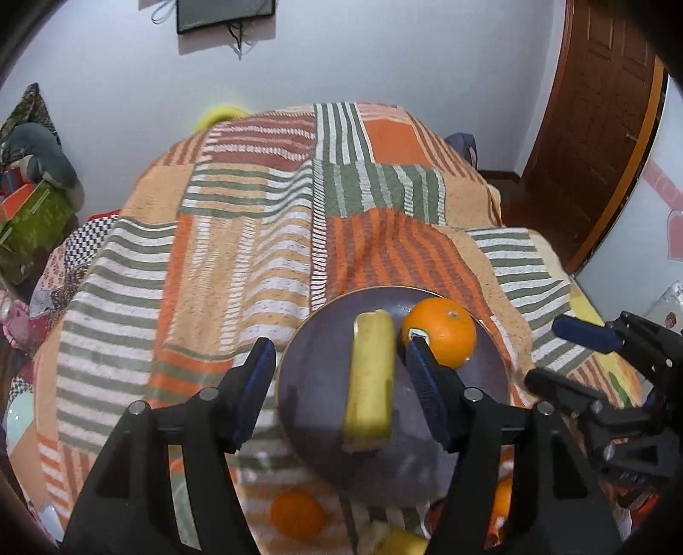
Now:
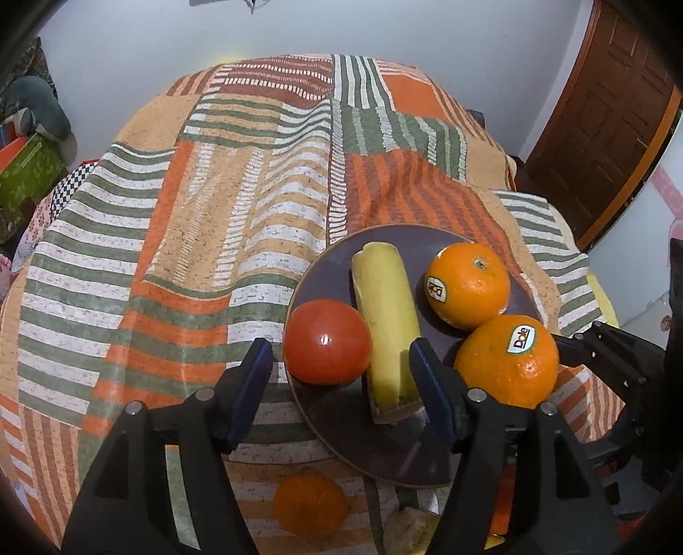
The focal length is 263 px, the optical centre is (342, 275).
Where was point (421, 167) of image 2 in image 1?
[397, 222]
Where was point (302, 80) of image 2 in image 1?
[286, 140]
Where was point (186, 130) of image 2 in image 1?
[185, 204]
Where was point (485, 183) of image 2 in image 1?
[466, 223]
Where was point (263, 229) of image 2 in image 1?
[255, 303]
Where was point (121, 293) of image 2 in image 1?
[144, 355]
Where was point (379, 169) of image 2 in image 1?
[355, 233]
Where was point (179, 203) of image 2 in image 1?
[186, 275]
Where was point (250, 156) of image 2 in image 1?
[243, 226]
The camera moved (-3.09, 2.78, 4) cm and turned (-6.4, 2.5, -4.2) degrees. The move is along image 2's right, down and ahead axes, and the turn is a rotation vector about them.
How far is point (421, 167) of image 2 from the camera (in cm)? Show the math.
Match in image 1: (397, 222)
Lens distortion: too large to triangulate
Depth ≈ 28.6 cm
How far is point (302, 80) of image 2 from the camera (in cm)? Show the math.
Match in image 1: (286, 140)
Lens distortion: too large to triangulate
Depth ≈ 33.4 cm
